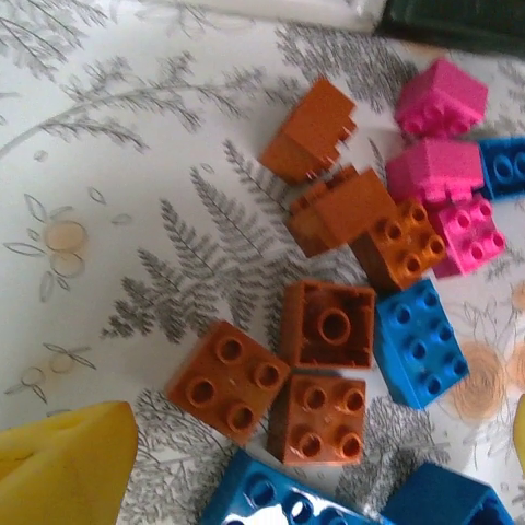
Question: Camera stays still; the blue brick @ (420, 361) moves. Right or left to be horizontally centred?
Answer: left

Question: Suppose the gripper doesn't move. Would the blocky orange-brown lego @ (231, 377) need to move left to come in line with it? Write 1 for yes and 0 for no.
Answer: 0

Question: Picture the gripper moving 2 centimeters forward the way it points: would its fingertips end up past the blocky orange-brown lego @ (231, 377)? Write 1 for yes and 0 for no.
Answer: 0

